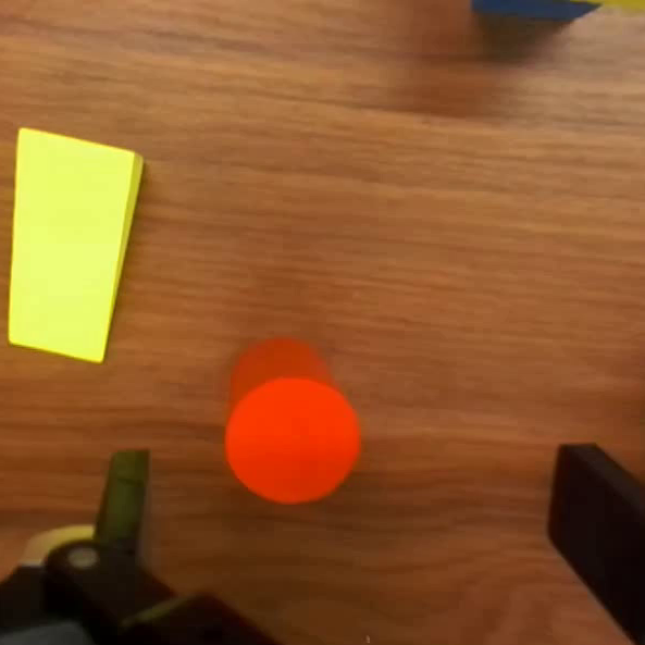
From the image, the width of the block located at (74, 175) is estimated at 0.031m.
